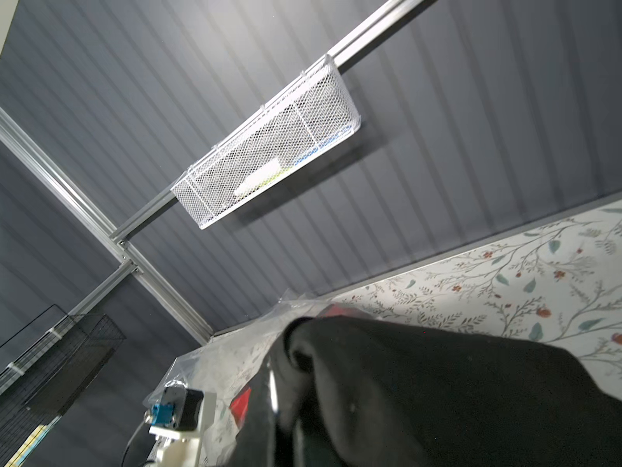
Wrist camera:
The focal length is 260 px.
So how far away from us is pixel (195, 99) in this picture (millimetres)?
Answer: Around 548 mm.
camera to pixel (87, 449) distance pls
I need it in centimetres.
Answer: Pixel (87, 449) sits about 58.0 cm away.
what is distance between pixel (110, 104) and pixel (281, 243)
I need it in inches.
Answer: Roughly 20.6 in.
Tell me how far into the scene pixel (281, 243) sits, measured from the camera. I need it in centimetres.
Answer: That's 71.0 cm.
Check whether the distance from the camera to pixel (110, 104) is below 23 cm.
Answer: nope
